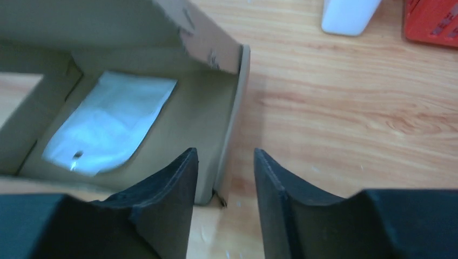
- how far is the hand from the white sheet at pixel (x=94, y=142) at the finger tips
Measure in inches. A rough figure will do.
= 6
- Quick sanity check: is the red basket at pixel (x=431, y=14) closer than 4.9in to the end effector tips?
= No
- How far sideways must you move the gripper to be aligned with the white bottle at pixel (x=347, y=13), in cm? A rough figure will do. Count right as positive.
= 13
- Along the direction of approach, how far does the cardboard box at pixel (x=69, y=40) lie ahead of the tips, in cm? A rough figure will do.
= 11
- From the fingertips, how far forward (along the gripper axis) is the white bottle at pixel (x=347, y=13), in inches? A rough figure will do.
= 6
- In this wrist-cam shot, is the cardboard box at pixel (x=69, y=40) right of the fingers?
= No
